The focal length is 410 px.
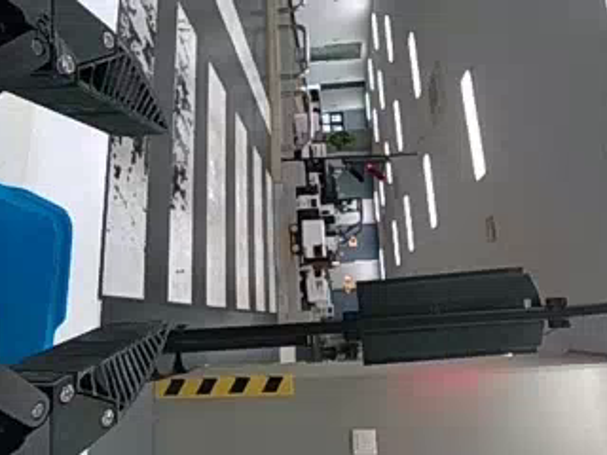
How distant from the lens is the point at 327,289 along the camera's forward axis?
9.64 metres

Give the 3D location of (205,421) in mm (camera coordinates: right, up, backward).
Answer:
(-535, -1068, -2262)

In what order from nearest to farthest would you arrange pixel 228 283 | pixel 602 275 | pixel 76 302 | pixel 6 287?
pixel 6 287
pixel 76 302
pixel 602 275
pixel 228 283

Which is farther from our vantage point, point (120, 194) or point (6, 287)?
point (120, 194)

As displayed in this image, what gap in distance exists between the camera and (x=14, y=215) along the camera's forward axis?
1.298 ft

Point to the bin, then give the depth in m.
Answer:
[29,256], 0.419 m

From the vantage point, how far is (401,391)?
7.212 ft

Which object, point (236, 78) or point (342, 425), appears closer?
point (342, 425)

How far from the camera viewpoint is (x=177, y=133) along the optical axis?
2921 millimetres

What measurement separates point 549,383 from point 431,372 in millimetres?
600

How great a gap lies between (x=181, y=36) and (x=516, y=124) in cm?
287.7

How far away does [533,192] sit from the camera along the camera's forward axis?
3.35m

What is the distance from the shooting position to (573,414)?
2.08 m

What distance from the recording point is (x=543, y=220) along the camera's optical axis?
10.509ft

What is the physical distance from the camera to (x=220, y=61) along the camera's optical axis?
419.6 centimetres

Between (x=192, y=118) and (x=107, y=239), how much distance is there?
1568 mm

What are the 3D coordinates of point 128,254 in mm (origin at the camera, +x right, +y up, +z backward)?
(-912, -143, -2155)

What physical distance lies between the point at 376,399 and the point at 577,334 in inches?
64.28
